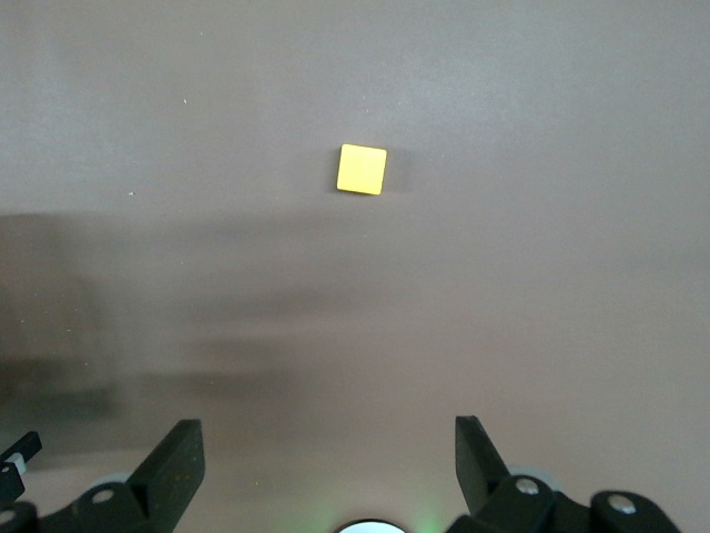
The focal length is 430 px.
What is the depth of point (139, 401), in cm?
61.3
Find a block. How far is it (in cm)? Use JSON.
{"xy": [363, 169], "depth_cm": 49.1}
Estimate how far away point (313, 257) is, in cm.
55.2
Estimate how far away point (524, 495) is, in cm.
10.0
